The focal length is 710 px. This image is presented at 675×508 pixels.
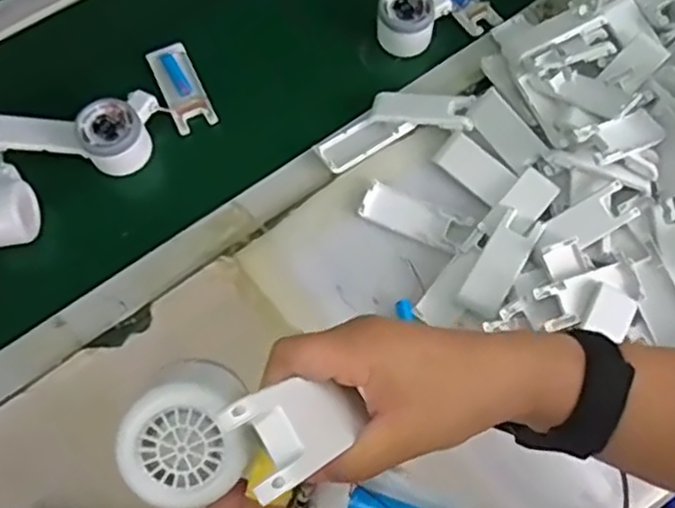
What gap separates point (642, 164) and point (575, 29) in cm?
15.3

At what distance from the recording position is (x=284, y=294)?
64.0cm

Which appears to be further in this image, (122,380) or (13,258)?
(13,258)

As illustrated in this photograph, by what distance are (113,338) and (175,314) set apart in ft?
0.183

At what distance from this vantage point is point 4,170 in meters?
0.677

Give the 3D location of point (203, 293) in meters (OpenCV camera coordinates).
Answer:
(-0.120, 0.035, 0.651)

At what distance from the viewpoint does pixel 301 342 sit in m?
0.325

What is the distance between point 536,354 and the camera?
1.108 feet

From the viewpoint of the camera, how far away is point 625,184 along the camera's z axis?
2.066 feet

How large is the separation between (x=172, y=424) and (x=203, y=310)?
12.56 inches

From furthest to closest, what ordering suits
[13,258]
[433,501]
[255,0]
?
[255,0], [13,258], [433,501]

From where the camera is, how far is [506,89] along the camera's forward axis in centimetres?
67.8

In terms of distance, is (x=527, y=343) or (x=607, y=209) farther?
(x=607, y=209)

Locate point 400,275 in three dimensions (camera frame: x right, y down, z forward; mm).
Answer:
(58, 20, 648)

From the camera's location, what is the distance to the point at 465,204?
2.173ft

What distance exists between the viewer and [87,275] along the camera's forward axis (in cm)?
71.2

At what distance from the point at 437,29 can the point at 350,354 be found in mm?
519

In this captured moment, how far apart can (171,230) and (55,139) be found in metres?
0.136

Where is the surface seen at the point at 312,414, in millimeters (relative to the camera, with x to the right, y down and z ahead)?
(-10, 68, 308)

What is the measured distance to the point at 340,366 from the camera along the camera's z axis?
317 millimetres

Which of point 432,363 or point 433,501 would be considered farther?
point 433,501

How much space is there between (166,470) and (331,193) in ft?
1.261

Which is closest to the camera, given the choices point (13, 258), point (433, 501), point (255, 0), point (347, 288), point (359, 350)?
point (359, 350)
